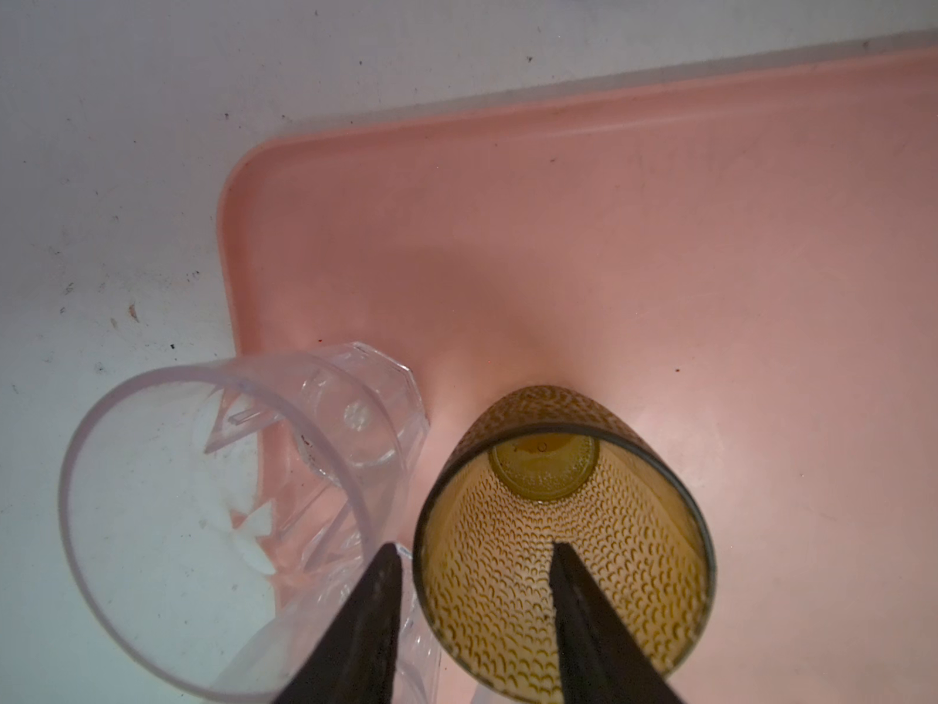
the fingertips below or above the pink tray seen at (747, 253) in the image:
Below.
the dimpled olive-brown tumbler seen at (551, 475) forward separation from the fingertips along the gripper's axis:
7.0 centimeters.
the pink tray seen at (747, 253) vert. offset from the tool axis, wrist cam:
Up by 4.9 centimeters.
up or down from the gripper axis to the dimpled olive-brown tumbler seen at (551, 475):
Down.
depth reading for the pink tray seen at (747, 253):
15.3 centimeters.
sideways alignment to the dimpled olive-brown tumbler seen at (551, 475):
Right by 3.5 centimeters.
